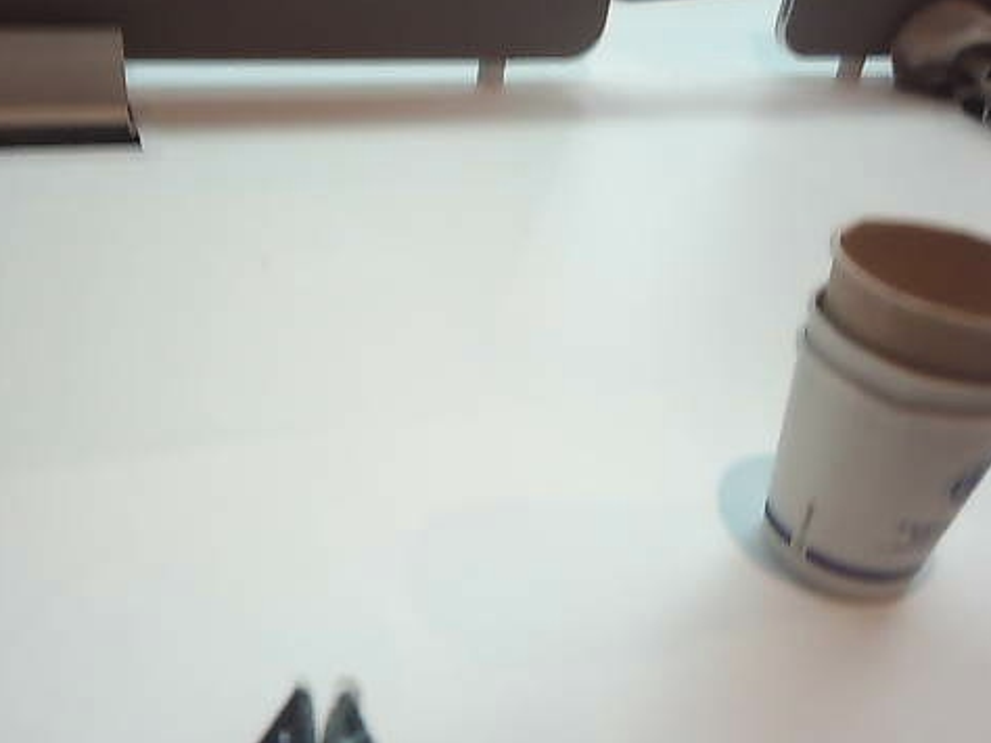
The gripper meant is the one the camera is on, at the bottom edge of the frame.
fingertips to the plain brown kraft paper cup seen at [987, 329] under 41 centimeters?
yes
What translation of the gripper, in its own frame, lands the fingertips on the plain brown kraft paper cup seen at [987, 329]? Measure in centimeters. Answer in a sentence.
The fingertips will meet the plain brown kraft paper cup seen at [987, 329] after a gripper-frame move of 16 centimeters to the right, 4 centimeters down and 17 centimeters forward.
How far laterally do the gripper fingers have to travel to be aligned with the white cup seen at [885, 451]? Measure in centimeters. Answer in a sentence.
Measured left/right from the fingertips, the white cup seen at [885, 451] sits 15 centimeters to the right.
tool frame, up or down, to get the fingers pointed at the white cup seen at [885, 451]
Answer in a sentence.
In the end effector's frame, pointing straight at the white cup seen at [885, 451] requires the gripper to move down.
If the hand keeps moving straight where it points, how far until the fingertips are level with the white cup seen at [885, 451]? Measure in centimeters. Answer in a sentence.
The forward offset of the white cup seen at [885, 451] from the gripper's fingertips along the gripper's pointing direction is 18 centimeters.
